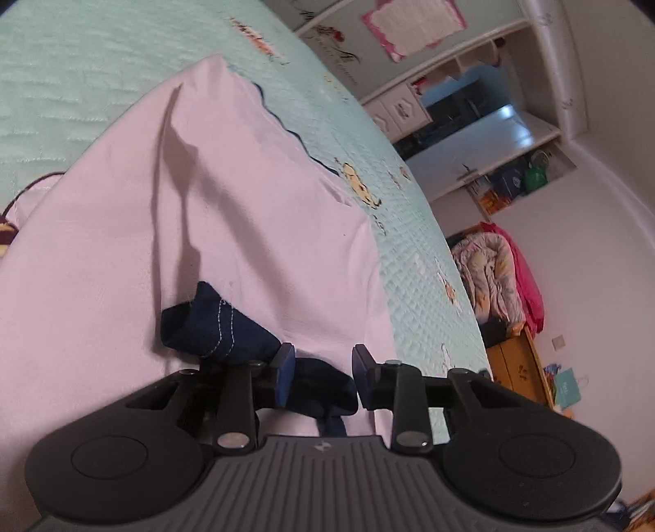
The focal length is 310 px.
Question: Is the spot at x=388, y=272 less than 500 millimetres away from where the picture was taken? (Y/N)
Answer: Y

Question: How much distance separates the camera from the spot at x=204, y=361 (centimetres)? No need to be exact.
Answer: 11

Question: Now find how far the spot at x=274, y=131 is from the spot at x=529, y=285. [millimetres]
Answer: 1775

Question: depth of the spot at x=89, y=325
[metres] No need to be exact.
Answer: 0.08

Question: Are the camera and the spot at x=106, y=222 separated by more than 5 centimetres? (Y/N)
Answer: Y

